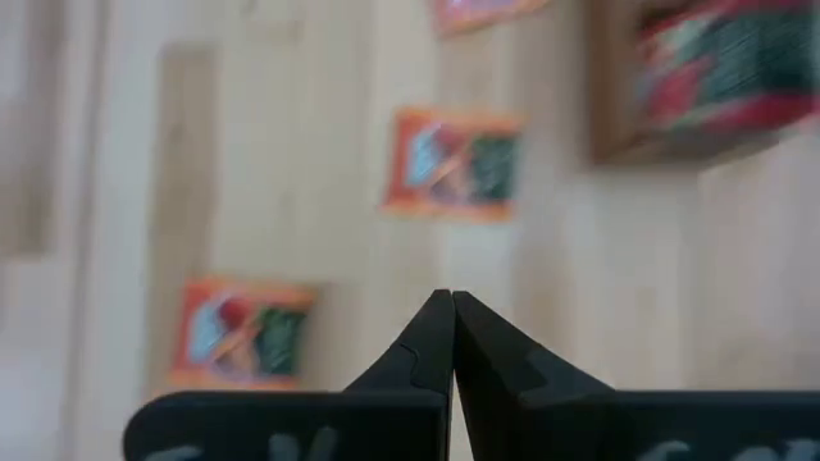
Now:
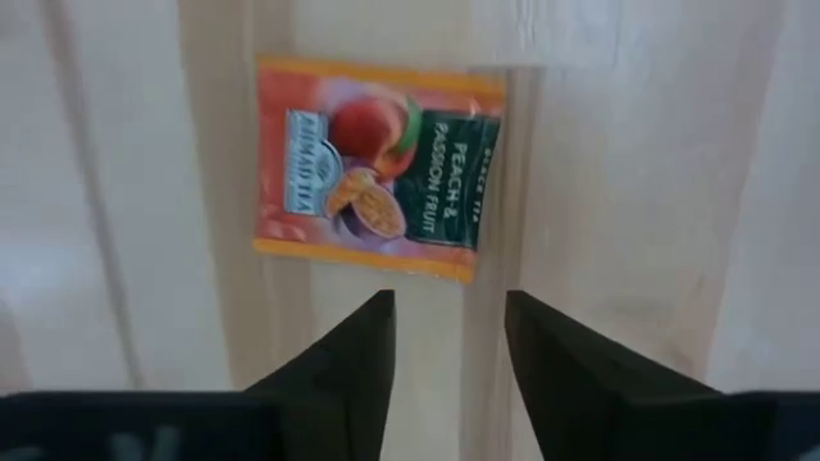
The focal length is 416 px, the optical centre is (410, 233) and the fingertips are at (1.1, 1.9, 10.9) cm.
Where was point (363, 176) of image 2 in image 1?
[231, 340]
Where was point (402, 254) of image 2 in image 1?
[256, 381]
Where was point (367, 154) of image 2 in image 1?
[233, 329]
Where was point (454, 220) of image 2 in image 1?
[287, 360]
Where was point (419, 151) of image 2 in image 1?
[266, 324]
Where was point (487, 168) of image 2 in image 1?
[303, 332]
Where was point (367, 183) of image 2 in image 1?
[233, 344]
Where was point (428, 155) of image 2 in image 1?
[272, 326]
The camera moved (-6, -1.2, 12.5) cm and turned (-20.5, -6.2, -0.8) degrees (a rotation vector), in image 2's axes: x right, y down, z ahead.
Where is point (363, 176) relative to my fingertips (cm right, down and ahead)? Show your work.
Match in image 1: (231, 340)
Lens distortion: small
With the camera's turn undone = (231, 340) rotated by (20.5, 6.2, 0.8) degrees = (286, 185)
Parallax in x = 286 - 363 = -77 px
Pixels from centre = 286 - 410 = -124 px
Depth = (focal length * move right - pixels from centre * move ahead) / parallax = (416 * (-6) - (-124) * 12.5) / (-77) = (-2496 - (-1550)) / (-77) = -946 / (-77) = 12.3 cm
Right of the camera = (x - centre x) * depth / focal length = (363 - 410) * 12.3 / 416 = -1.4 cm
Down from the camera = (y - centre y) * depth / focal length = (176 - 233) * 12.3 / 416 = -1.7 cm
From the fingertips = (right, down, depth) - fingertips = (-1.4, -1.7, 12.3) - (1.1, 1.9, 10.9) = (-2.5, -3.6, 1.4) cm
Between the fingers? no
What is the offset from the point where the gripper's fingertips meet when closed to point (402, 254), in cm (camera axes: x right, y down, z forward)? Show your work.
Match in image 1: (256, 381)
Lens distortion: small
With the camera's turn undone = (256, 381) rotated by (20.5, 6.2, 0.8) degrees = (312, 222)
Parallax in x = 312 - 402 = -90 px
Pixels from centre = 312 - 410 = -98 px
Depth = (focal length * move right - pixels from centre * move ahead) / parallax = (416 * (-6) - (-98) * 12.5) / (-90) = (-2496 - (-1225)) / (-90) = -1271 / (-90) = 14.1 cm
Right of the camera = (x - centre x) * depth / focal length = (402 - 410) * 14.1 / 416 = -0.3 cm
Down from the camera = (y - centre y) * depth / focal length = (254 - 233) * 14.1 / 416 = 0.7 cm
From the fingertips = (right, down, depth) - fingertips = (-0.3, 0.7, 14.1) - (1.1, 1.9, 10.9) = (-1.4, -1.2, 3.2) cm
Between the fingers? no
